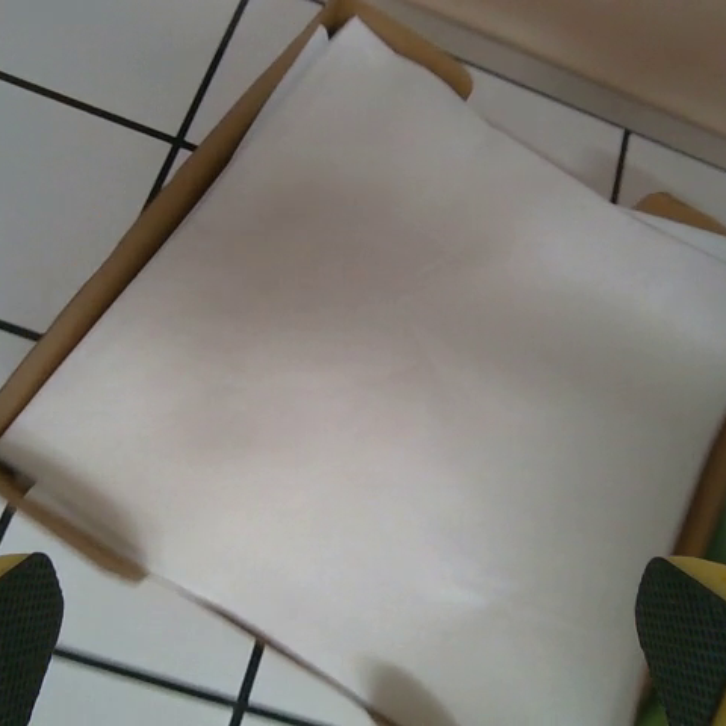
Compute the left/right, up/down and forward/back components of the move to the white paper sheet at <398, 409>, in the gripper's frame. Move the gripper 1.7 centimeters right, 3.0 centimeters down and 10.5 centimeters forward.
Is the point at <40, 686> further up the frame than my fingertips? No.
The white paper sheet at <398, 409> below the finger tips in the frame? No.
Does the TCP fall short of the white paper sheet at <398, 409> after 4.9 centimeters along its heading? Yes.
